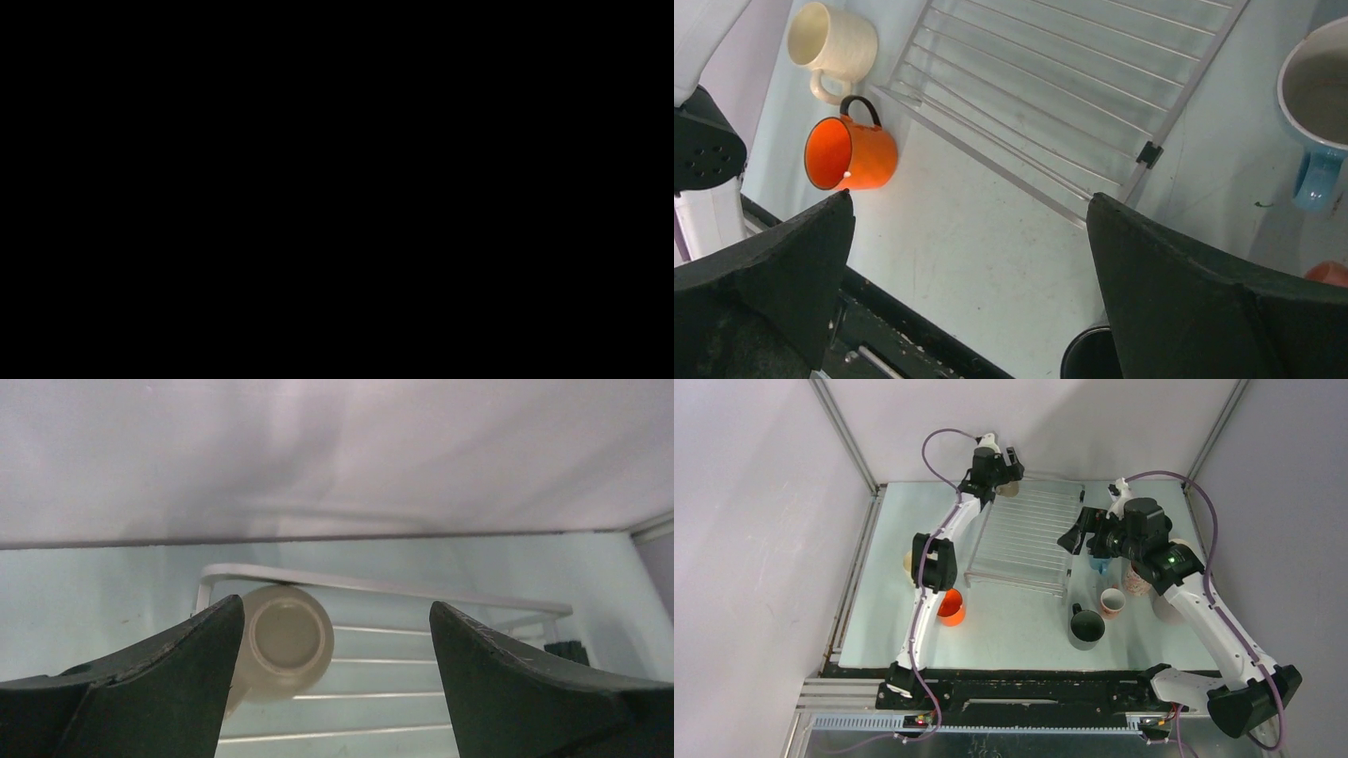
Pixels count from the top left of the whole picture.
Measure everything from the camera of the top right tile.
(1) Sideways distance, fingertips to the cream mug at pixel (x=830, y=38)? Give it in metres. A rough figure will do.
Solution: 0.18 metres left.
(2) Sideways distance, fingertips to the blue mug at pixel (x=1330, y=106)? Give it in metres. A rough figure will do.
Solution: 0.28 metres right.
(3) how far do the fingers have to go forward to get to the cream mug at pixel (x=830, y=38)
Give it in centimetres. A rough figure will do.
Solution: 36 centimetres.
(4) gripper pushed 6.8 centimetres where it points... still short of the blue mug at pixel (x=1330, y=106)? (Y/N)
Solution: Y.
